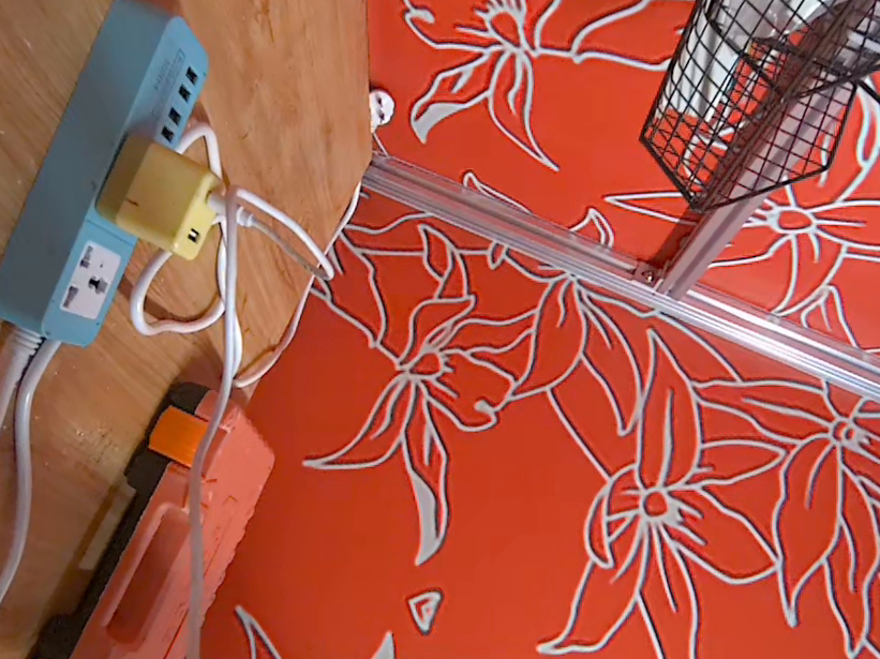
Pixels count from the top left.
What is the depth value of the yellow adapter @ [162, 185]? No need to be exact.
33 cm
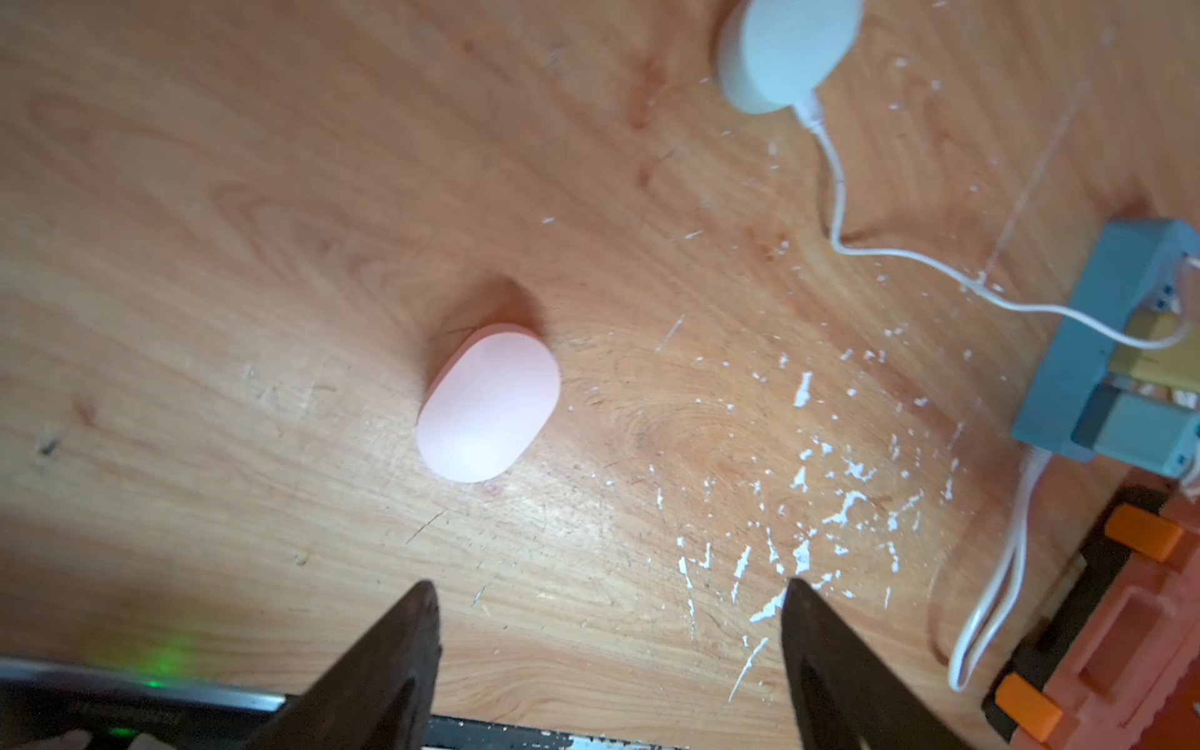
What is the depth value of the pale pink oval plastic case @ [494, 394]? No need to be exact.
15 cm
